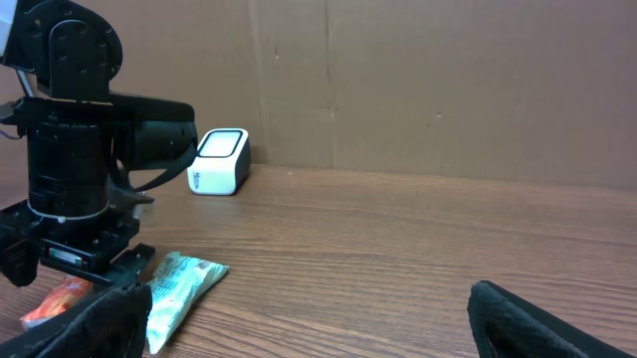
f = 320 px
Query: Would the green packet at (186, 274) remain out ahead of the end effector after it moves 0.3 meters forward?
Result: nope
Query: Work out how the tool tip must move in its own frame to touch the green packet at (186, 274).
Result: 5.5 inches left / 6.6 inches down / 7.8 inches forward
